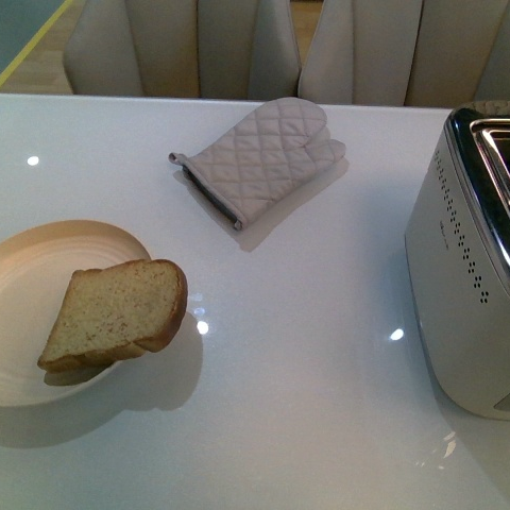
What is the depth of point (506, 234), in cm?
29.1
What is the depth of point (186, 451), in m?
0.387
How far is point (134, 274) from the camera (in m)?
0.437
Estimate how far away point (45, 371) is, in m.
0.408
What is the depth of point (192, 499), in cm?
36.2
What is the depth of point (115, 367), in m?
0.395
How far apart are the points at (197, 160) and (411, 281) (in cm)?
32.3
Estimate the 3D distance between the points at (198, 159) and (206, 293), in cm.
20.2
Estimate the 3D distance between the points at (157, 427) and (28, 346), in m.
0.164
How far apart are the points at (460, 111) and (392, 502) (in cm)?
35.3
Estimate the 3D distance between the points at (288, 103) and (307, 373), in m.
0.445
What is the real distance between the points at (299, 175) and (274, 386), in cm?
28.9
